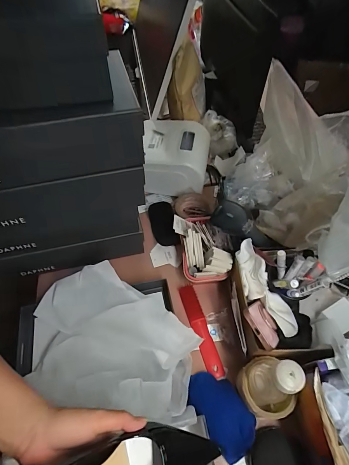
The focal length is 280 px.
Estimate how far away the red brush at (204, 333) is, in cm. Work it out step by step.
Edges: (184, 285), (219, 379)
True size across the line of sight ~ 21.0 cm
Apparent size = sqrt((219 - 184)**2 + (379 - 285)**2) = 100 px
Depth = focal length * true size / apparent size = 280 * 21.0 / 100 = 58.8 cm
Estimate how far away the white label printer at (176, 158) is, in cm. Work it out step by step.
Edges: (176, 120), (176, 196)
True size across the line of sight ~ 20.8 cm
Apparent size = 196 - 120 = 76 px
Depth = focal length * true size / apparent size = 280 * 20.8 / 76 = 76.6 cm
